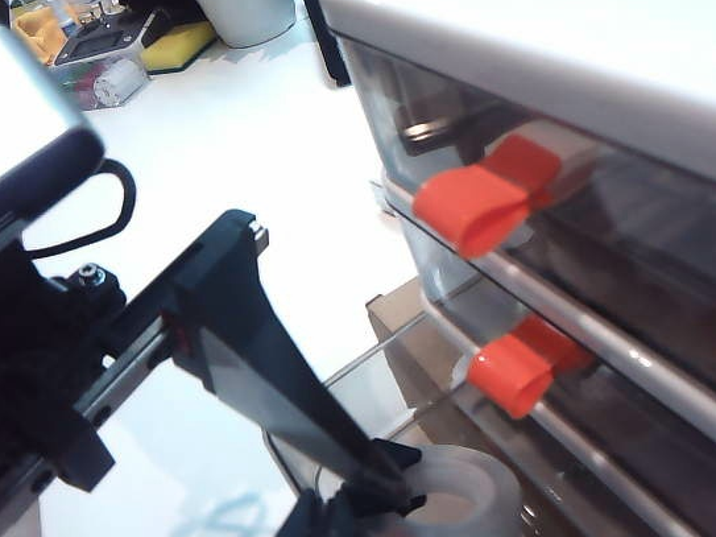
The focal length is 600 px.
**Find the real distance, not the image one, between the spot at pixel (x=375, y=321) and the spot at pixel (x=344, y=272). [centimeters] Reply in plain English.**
The real-world distance between the spot at pixel (x=375, y=321) and the spot at pixel (x=344, y=272) is approximately 17.4cm.

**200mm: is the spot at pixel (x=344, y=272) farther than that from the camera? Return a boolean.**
true

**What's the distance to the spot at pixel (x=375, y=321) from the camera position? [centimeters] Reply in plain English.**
Looking through the camera, the spot at pixel (x=375, y=321) is about 28.5cm away.

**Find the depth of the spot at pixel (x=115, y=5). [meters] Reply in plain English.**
From the viewpoint of this photo, the spot at pixel (x=115, y=5) is 1.075m away.

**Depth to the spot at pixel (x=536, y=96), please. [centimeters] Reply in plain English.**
The z-distance from the camera to the spot at pixel (x=536, y=96) is 8.7cm.

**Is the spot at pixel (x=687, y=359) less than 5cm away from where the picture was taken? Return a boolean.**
false

